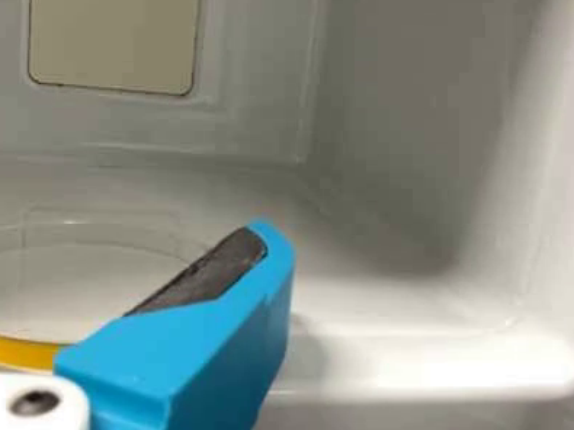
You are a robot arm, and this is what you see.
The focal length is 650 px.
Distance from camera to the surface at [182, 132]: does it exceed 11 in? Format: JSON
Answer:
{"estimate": true}
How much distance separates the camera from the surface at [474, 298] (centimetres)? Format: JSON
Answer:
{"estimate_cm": 22.1}
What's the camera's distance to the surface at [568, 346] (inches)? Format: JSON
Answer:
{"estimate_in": 7.5}
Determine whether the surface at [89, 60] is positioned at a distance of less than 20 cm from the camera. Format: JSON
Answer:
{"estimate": false}
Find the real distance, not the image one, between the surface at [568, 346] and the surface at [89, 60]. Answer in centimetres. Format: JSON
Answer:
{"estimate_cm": 28.8}
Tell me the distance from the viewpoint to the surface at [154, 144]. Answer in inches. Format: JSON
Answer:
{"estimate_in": 15.2}
